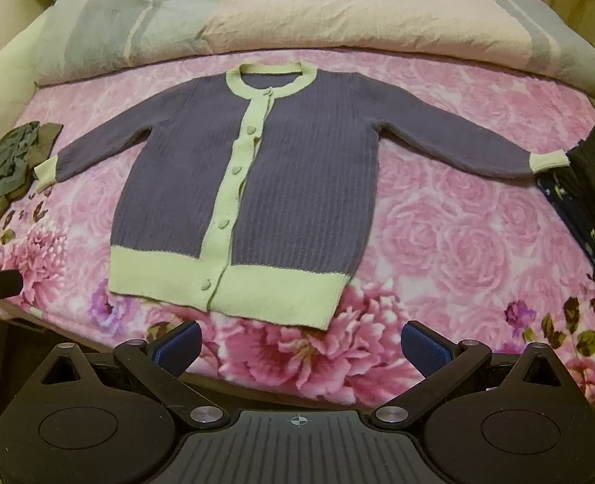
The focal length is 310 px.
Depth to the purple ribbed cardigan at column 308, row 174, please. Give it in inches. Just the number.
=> 19.3
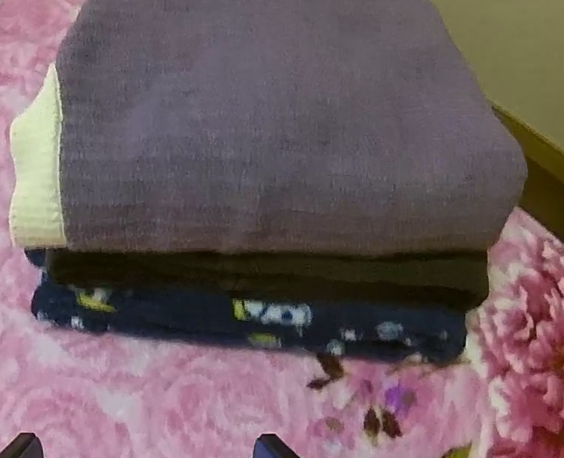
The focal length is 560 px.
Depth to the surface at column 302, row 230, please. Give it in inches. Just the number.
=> 11.4
